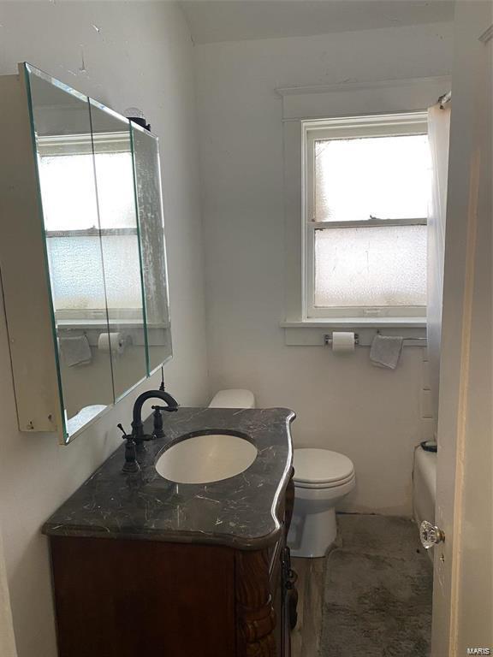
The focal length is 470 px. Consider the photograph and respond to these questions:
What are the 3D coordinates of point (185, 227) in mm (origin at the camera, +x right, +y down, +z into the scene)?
(-297, -488, 2297)

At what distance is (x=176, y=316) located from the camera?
2.16m

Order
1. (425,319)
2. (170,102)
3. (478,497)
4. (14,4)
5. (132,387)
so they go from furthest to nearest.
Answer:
(425,319)
(170,102)
(132,387)
(14,4)
(478,497)

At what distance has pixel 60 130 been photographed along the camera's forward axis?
3.57 feet

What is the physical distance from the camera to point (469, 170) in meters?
0.82

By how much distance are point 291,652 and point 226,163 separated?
2.26 metres

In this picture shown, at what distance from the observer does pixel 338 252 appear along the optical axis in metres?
2.62

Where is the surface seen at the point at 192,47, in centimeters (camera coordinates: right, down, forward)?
(-28, -145, 245)

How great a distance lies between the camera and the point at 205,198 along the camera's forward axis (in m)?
2.59

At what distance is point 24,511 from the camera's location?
3.48ft

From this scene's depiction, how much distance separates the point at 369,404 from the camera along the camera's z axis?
2629 millimetres

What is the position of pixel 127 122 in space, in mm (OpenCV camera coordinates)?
(-360, -625, 1438)

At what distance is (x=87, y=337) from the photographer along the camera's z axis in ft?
3.99

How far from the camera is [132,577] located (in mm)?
1117

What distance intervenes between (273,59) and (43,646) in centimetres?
258

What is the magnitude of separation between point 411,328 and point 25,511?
79.4 inches

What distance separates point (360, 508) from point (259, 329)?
119 centimetres

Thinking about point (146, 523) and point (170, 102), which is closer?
point (146, 523)

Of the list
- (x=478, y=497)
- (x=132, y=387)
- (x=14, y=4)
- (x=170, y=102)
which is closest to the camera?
(x=478, y=497)

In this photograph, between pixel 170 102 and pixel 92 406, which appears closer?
pixel 92 406

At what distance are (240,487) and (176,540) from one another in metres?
0.25

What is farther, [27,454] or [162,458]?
[162,458]

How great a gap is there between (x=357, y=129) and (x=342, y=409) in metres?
1.52
